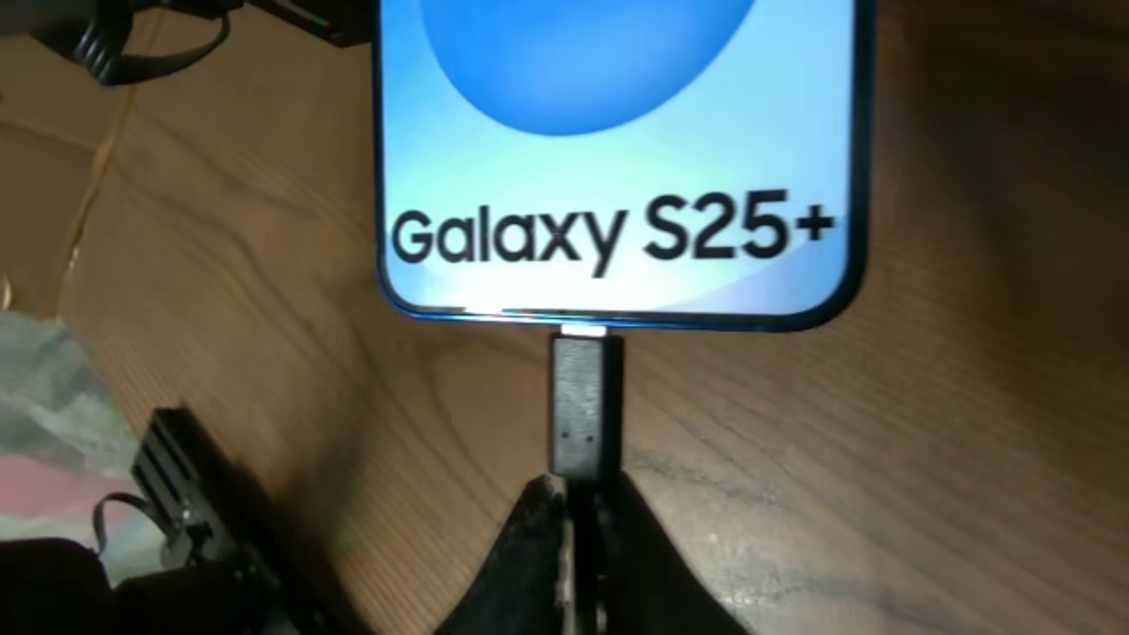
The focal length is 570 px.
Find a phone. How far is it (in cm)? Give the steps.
Location: (625, 138)
Edge pixels: (378, 165), (868, 165)
Apparent size = 868 - 378 = 490 px
Actual size ≈ 6.7 cm
Depth = focal length * actual size / apparent size = 570 * 6.7 / 490 = 7.8 cm
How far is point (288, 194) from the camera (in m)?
0.438
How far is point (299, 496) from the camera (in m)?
0.374
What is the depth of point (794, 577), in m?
0.211
